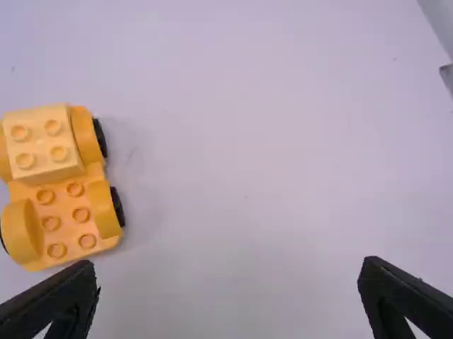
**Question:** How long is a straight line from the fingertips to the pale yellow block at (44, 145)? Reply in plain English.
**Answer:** My estimate: 125 millimeters.

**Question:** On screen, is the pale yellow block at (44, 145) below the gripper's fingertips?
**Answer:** No.

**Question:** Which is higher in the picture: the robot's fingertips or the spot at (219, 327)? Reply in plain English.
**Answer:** The robot's fingertips are higher in the picture.

